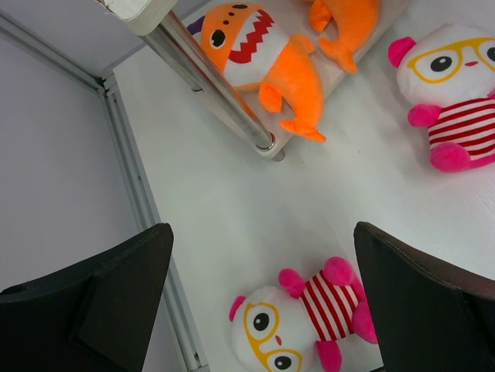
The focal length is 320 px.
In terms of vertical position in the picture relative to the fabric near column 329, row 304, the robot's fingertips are further up.
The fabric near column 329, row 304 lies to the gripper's right.
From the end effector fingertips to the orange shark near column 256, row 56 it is 311 mm.
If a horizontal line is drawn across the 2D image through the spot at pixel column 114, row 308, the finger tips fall above it.
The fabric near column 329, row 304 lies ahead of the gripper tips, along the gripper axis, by 64 mm.
